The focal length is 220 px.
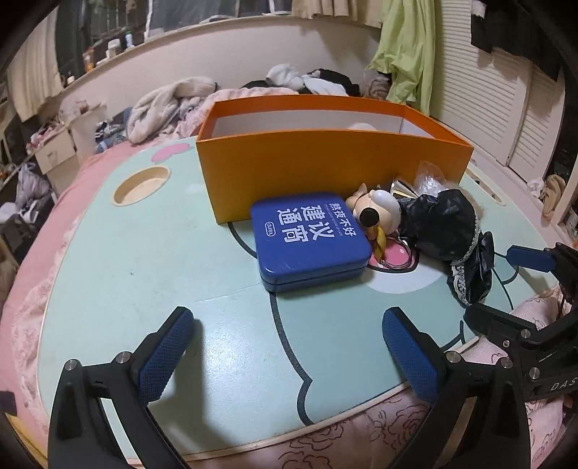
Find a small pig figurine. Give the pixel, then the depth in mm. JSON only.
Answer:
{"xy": [379, 209], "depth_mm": 133}

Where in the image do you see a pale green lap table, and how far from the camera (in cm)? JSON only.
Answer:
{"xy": [145, 259], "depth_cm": 14.1}

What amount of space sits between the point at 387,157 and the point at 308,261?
0.10 m

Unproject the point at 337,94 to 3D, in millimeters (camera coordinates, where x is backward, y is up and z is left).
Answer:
(-872, 722, -234)

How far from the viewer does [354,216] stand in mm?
143

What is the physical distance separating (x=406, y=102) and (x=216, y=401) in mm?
1216

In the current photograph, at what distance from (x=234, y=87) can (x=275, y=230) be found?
1317mm

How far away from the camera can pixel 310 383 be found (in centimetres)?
9.2

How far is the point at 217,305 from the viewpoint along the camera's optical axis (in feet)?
0.39

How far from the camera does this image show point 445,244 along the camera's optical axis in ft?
0.39

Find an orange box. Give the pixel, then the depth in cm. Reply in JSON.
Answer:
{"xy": [325, 169], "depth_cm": 14.2}

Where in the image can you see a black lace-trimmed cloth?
(444, 231)

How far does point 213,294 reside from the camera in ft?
0.41

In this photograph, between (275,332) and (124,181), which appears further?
(124,181)

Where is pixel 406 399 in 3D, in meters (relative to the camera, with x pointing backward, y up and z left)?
(-0.080, -0.078, -0.060)

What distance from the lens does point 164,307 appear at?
0.12 m

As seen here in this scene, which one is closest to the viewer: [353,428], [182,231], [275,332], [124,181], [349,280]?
[353,428]

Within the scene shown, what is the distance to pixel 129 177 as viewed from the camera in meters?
0.23

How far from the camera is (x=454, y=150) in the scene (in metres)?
0.14

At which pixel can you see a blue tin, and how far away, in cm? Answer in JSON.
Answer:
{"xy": [311, 240], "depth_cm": 12.5}

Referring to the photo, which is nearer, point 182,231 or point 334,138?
point 334,138

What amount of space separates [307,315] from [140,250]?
0.441ft
